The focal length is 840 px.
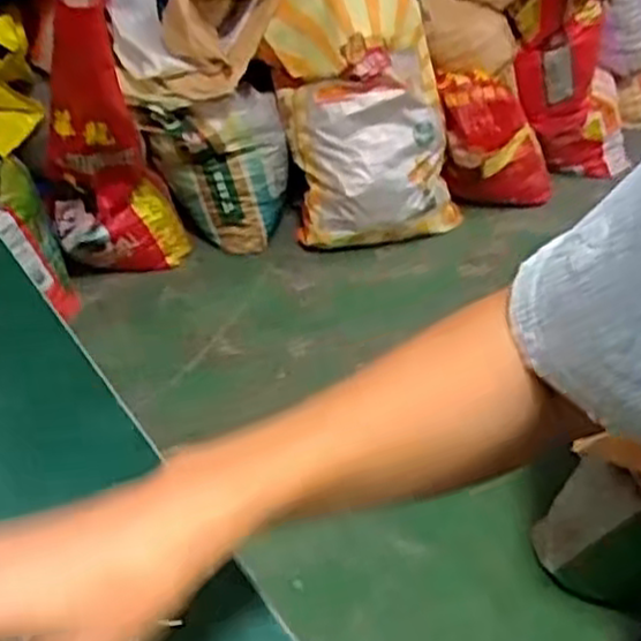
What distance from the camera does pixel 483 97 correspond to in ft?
6.146

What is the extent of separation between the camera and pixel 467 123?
1884 mm

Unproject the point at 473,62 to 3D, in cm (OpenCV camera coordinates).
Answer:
(31.9, -54.2, 190.1)

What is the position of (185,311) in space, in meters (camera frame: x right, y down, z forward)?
(-0.265, -0.015, 1.627)

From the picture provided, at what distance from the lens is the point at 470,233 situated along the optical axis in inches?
75.36

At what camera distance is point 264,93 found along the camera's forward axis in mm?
1825

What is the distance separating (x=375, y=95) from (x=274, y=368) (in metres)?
0.631

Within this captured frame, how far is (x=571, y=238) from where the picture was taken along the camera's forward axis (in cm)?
36.5

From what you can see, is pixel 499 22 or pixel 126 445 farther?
pixel 499 22

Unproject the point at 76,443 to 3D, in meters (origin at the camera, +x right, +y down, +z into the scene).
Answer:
(-0.134, 0.068, 0.448)

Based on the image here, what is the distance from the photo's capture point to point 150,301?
1648 millimetres

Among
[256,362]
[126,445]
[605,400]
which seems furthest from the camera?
[256,362]

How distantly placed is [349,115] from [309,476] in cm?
153.8

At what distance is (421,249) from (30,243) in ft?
2.693

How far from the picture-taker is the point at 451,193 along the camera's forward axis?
193.9cm

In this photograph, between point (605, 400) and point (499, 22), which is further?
point (499, 22)

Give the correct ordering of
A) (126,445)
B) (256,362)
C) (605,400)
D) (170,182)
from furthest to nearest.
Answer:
(170,182) → (256,362) → (126,445) → (605,400)

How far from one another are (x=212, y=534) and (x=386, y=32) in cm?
163.8

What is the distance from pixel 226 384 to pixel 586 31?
1142 mm

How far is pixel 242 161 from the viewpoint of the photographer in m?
1.814

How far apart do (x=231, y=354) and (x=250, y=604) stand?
1.230 meters

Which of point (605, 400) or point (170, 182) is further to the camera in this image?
point (170, 182)

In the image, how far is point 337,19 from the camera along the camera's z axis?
178.9cm
